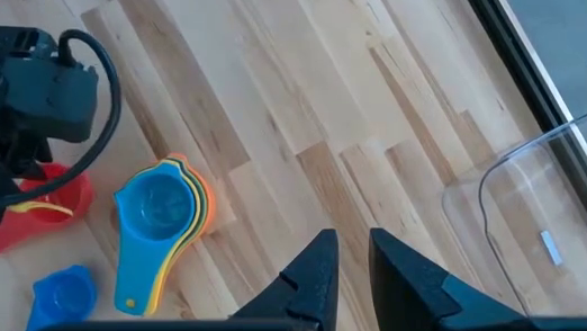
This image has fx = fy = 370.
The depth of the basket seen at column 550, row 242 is 0.402 metres.
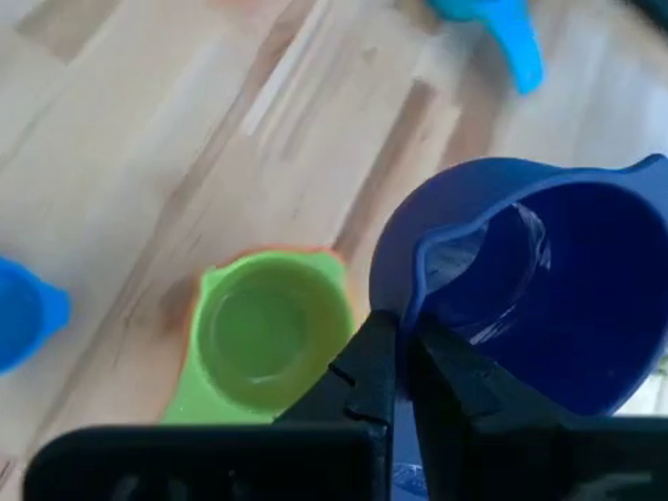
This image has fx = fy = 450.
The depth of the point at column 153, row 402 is 0.250 metres.
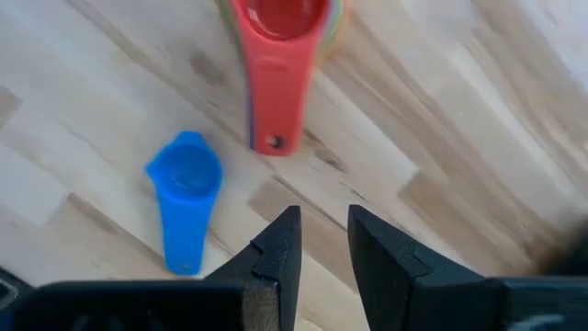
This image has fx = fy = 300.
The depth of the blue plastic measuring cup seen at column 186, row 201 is 0.244 metres.
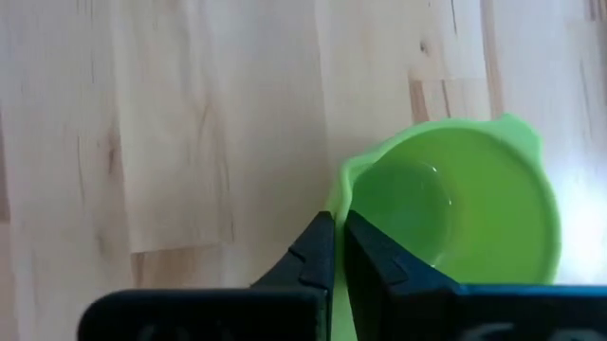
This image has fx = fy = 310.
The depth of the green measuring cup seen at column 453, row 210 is 0.145 metres.
